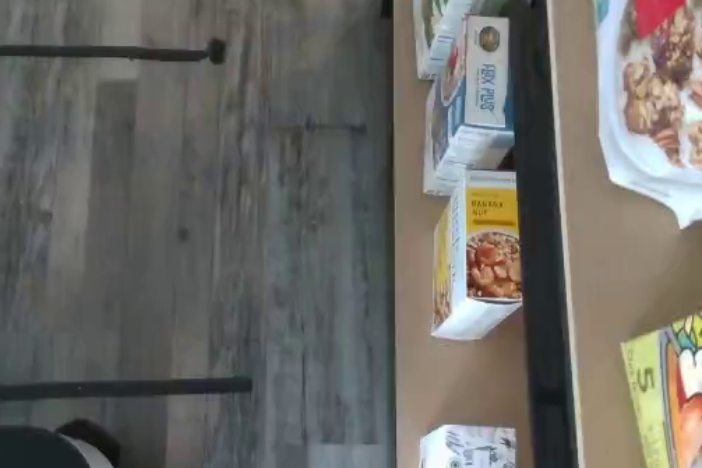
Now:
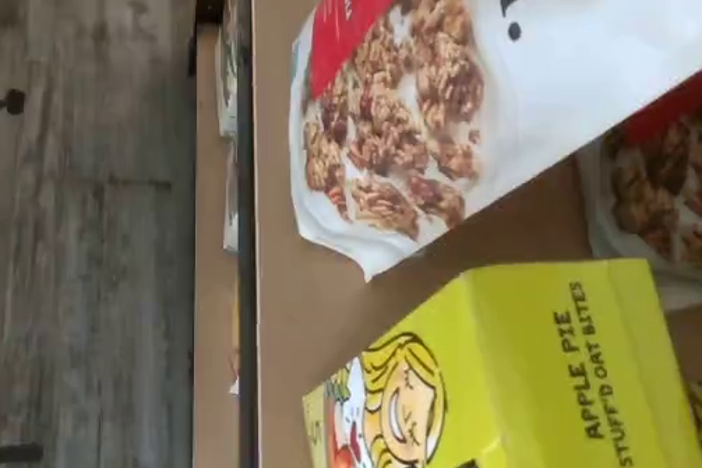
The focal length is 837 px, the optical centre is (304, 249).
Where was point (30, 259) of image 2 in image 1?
[235, 203]
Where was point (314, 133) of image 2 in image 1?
[641, 74]
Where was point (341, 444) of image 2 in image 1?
[692, 392]
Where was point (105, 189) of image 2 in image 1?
[303, 134]
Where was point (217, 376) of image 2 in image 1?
[419, 318]
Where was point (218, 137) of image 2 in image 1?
[416, 80]
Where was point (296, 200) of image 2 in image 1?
[607, 144]
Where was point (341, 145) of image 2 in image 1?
[681, 86]
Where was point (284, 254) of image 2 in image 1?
[591, 200]
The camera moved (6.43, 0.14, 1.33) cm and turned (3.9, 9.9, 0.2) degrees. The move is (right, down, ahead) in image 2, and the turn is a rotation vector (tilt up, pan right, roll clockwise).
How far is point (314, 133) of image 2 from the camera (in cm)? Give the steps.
In image 1: (641, 74)
Lens distortion: small
Corrected for the turn = (641, 74) rotated by (-3.9, -9.9, -0.2) degrees = (479, 139)
Disparity in x = 479 − 314 = 165 px
Pixels from centre = 479 − 304 = 175 px
Depth = (focal length × move right − pixels from centre × move ahead) / disparity = (837 × 6.43 − 175 × 1.33) / 165 = (5381.91 − 232.75) / 165 = 5149.16 / 165 = 31.2 cm
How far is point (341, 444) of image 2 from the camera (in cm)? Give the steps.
In image 1: (692, 392)
Lens distortion: small
Corrected for the turn = (692, 392) rotated by (-3.9, -9.9, -0.2) degrees = (532, 440)
Disparity in x = 532 − 341 = 191 px
Pixels from centre = 532 − 304 = 228 px
Depth = (focal length × move right − pixels from centre × move ahead) / disparity = (837 × 6.43 − 228 × 1.33) / 191 = (5381.91 − 303.24) / 191 = 5078.67 / 191 = 26.6 cm
